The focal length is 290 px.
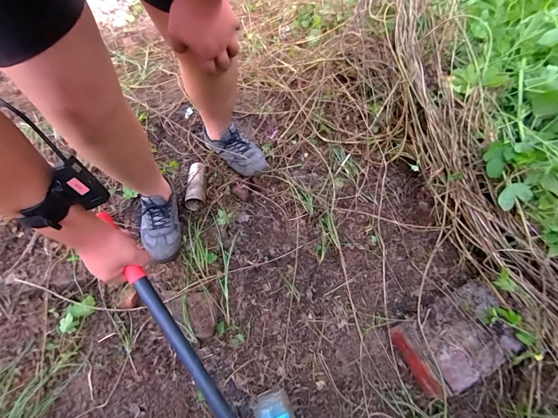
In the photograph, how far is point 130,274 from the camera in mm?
479

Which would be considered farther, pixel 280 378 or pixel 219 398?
pixel 280 378

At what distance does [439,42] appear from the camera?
0.756m

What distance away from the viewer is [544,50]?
690mm

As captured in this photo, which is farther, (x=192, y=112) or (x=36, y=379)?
(x=192, y=112)

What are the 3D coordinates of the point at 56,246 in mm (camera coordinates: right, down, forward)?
(-595, 100, 779)

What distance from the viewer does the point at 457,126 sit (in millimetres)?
689

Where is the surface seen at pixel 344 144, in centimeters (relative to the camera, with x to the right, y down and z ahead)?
(21.4, -21.0, 95.5)

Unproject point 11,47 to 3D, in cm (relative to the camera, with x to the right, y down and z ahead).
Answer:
(-31.9, -19.2, 34.8)

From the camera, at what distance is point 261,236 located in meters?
0.831

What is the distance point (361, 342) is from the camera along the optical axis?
0.706 meters

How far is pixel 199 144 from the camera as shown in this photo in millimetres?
956

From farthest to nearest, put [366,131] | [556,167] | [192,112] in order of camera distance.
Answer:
[192,112] → [366,131] → [556,167]

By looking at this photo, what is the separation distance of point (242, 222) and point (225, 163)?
212 millimetres

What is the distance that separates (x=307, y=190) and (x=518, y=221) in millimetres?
528

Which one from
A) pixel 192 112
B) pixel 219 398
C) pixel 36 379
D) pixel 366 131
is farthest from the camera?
pixel 192 112

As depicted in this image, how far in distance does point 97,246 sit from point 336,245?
22.31 inches

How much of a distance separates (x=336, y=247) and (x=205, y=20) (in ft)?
1.959

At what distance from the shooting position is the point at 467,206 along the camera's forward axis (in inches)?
27.68

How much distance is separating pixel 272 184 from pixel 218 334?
0.465 m

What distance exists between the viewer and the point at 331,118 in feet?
3.226

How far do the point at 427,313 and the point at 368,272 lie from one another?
0.172m
